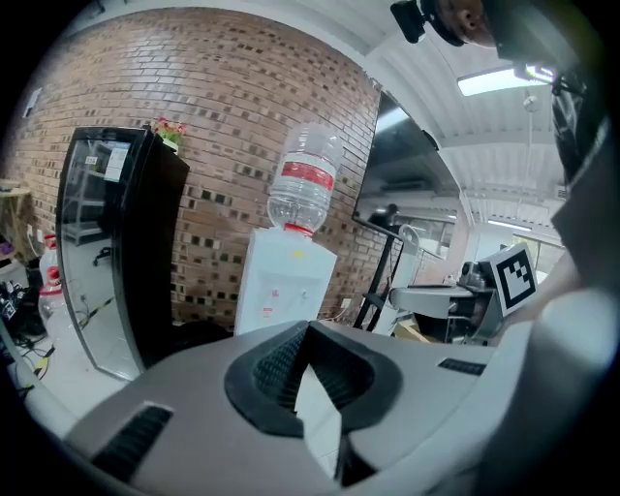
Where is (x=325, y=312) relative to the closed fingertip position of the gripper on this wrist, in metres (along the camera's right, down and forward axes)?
(0.123, 0.521, 1.061)

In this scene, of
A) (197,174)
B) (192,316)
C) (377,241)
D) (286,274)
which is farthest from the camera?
(377,241)

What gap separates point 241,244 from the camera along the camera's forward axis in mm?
786

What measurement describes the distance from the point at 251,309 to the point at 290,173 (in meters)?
0.50

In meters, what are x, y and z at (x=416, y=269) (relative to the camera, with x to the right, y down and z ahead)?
(1.456, 0.344, 1.735)

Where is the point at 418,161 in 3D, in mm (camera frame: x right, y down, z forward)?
(653, -503, 694)

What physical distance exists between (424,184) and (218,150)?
1229 millimetres

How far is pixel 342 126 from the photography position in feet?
2.87

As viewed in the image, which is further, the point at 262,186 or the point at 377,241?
the point at 377,241

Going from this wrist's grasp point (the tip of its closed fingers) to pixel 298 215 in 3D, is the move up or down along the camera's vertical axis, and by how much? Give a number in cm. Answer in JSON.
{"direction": "up", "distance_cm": 15.8}

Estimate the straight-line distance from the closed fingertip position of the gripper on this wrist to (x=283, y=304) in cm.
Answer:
44.4

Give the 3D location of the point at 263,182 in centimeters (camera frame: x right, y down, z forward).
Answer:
(-25.8, -34.6, 76.1)

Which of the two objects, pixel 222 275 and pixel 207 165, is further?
pixel 222 275

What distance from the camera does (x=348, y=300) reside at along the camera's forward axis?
125.0 cm

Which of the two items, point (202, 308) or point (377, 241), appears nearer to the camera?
point (202, 308)

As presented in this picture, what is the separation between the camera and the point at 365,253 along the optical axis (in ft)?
3.99

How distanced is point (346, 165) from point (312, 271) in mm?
833

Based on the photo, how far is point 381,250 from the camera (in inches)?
51.40

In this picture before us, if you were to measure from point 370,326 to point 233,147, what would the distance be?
5.176ft

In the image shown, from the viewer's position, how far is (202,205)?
65.5 centimetres

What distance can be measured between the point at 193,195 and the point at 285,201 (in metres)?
0.54

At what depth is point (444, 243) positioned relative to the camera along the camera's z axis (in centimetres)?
107.3

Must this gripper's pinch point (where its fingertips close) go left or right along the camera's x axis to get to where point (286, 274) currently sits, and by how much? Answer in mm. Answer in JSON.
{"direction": "left", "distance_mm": 86}

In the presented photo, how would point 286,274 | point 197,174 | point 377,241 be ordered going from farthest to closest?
point 377,241 → point 197,174 → point 286,274

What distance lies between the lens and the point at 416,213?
2.526ft

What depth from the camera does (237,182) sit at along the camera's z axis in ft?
2.31

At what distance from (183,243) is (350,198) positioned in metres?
1.10
